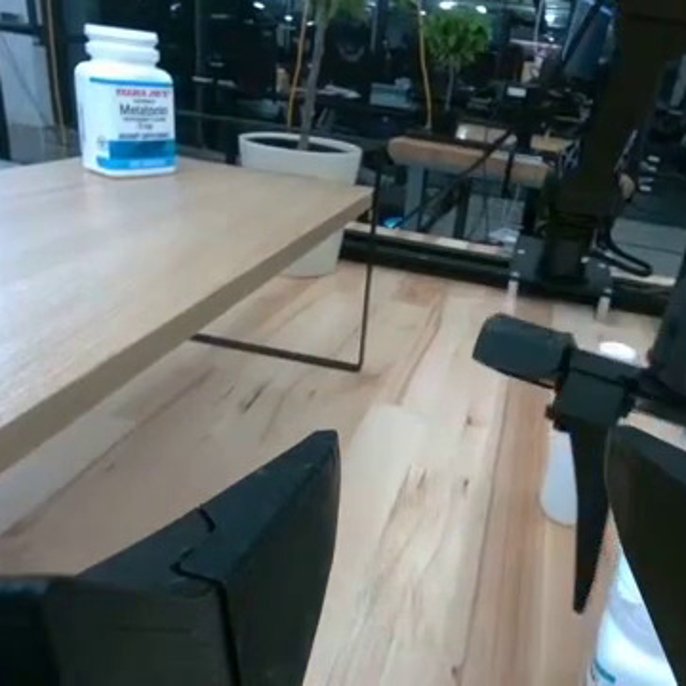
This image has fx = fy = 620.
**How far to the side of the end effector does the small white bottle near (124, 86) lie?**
It comes to 18.1 cm to the left.

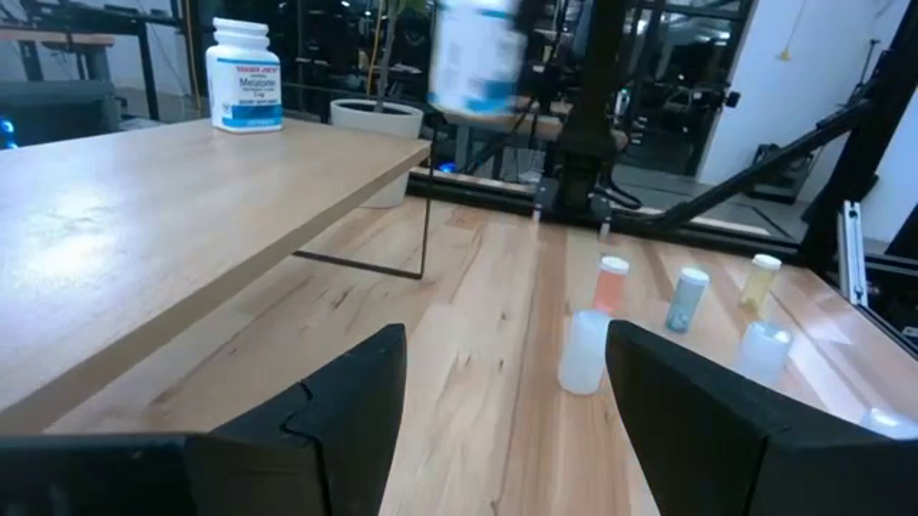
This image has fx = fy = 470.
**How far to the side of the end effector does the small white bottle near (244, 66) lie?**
It comes to 18.1 cm to the left.

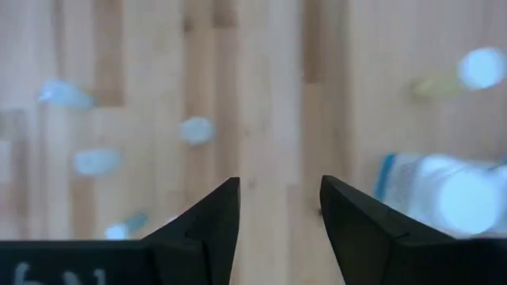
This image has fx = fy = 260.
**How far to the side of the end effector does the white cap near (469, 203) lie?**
It comes to 11.7 cm to the right.

